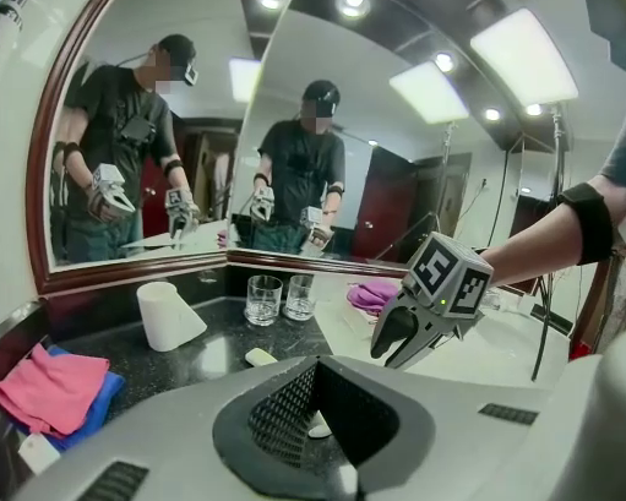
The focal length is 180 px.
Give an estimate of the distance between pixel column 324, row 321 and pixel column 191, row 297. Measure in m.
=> approximately 0.328 meters
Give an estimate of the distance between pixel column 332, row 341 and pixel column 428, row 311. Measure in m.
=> approximately 0.235 meters
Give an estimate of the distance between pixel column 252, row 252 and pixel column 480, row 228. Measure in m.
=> approximately 1.749 meters
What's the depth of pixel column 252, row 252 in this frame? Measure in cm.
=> approximately 45.4 centimeters
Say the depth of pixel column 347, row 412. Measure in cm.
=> approximately 6.9 centimeters
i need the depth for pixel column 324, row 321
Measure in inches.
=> approximately 17.8 inches
